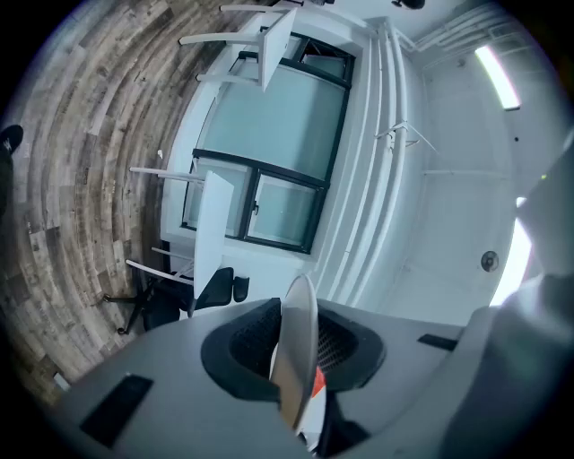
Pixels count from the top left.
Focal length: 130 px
The camera sees the surface at [249, 235] at a depth of 1.66 metres.
Between the surface at [327, 193] and the surface at [367, 179], the lens is nearest to the surface at [367, 179].
The depth gap between the surface at [178, 148] and the farther surface at [403, 306] is 0.54 metres.
Between the surface at [367, 179] and the surface at [249, 235], the distance is 1.51 metres.
The z-distance from the camera to the surface at [342, 203] is 1.42 metres.
